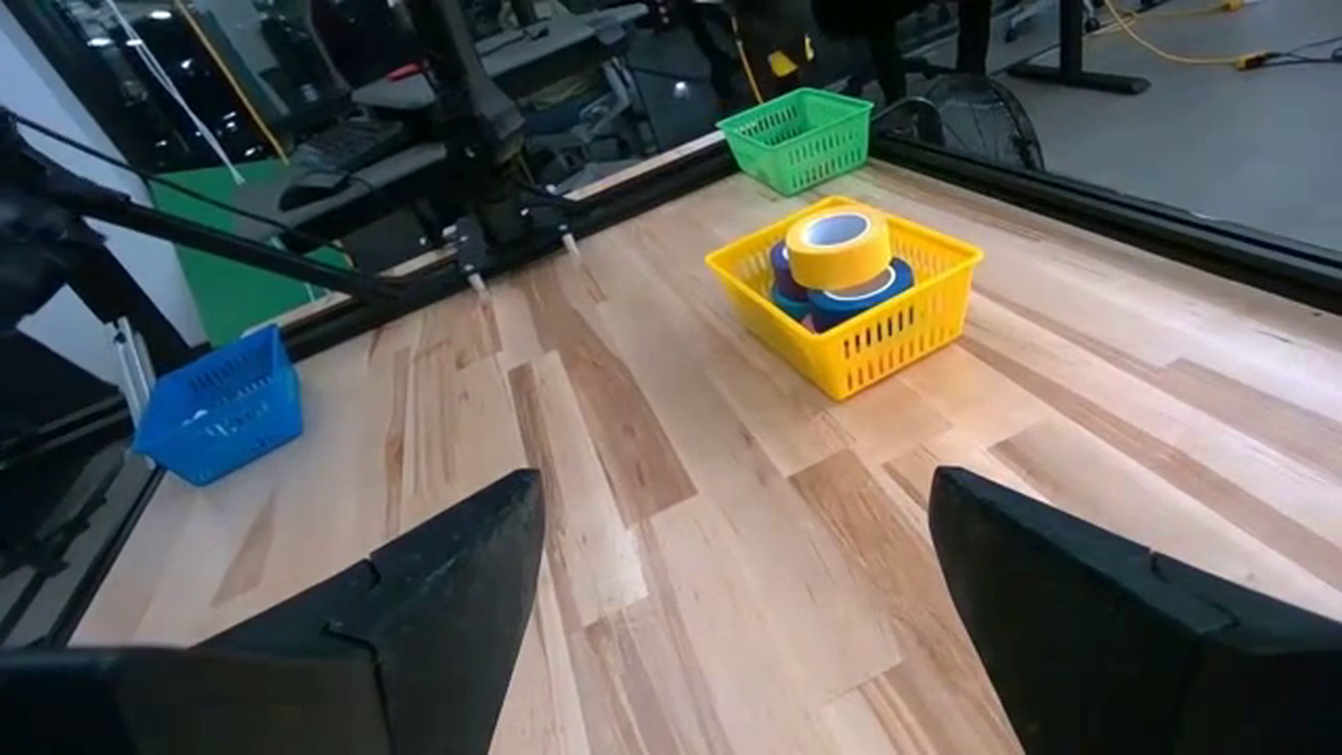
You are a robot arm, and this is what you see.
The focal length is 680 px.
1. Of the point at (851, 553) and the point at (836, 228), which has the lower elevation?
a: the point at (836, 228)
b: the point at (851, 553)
b
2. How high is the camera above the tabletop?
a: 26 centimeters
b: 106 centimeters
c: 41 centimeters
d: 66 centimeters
a
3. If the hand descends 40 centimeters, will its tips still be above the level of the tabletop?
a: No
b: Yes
a
